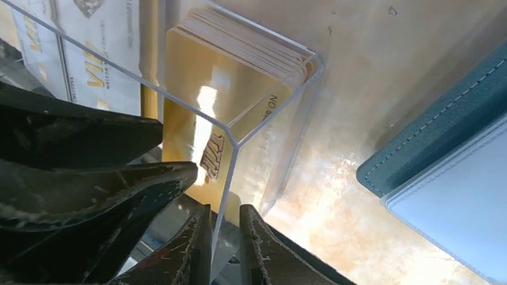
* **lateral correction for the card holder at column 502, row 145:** right
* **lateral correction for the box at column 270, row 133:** right by 1.8 cm
